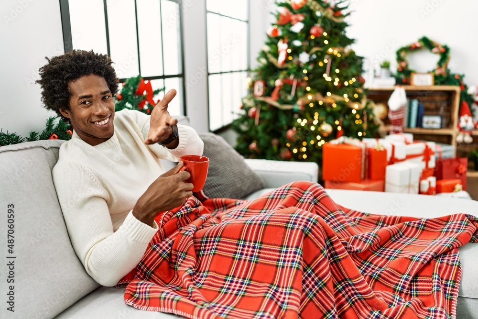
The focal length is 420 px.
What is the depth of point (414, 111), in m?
4.211
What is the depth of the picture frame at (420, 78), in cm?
411.7
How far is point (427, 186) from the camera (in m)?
2.799
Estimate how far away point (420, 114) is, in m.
4.219
